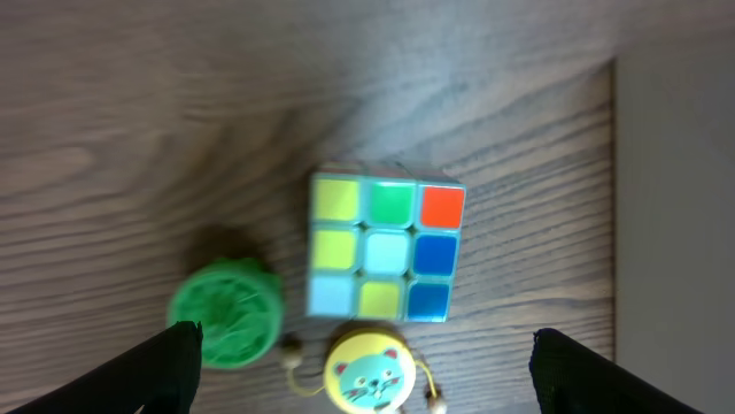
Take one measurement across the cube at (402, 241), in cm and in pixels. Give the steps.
Actual size ~ 5.5 cm
Endpoints: (310, 238), (459, 244)
Size in pixels = sqrt((459 - 310)**2 + (244 - 238)**2) = 149 px
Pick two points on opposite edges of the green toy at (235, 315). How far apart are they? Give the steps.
Actual size ~ 5.1 cm
Endpoints: (198, 272), (266, 351)
Size in pixels = sqrt((266 - 198)**2 + (351 - 272)**2) = 104 px
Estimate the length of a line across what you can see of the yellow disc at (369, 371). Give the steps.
Actual size ~ 5.0 cm
Endpoints: (324, 371), (415, 371)
Size in pixels = 415 - 324 = 91 px
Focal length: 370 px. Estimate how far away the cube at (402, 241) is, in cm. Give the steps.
Distance = focal length * actual size / size in pixels = 370 * 5.5 / 149 = 13.7 cm
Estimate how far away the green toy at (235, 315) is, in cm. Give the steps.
Distance = focal length * actual size / size in pixels = 370 * 5.1 / 104 = 18.1 cm
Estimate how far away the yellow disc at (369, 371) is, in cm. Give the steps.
Distance = focal length * actual size / size in pixels = 370 * 5.0 / 91 = 20.3 cm
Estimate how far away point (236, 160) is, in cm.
18.3
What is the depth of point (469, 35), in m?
0.18
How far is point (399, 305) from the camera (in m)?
0.14
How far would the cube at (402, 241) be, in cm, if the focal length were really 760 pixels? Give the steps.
Distance = focal length * actual size / size in pixels = 760 * 5.5 / 149 = 28.1 cm
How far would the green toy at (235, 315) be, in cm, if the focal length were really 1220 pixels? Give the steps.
Distance = focal length * actual size / size in pixels = 1220 * 5.1 / 104 = 59.8 cm
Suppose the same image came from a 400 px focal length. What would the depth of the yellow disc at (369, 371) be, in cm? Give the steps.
Distance = focal length * actual size / size in pixels = 400 * 5.0 / 91 = 22.0 cm
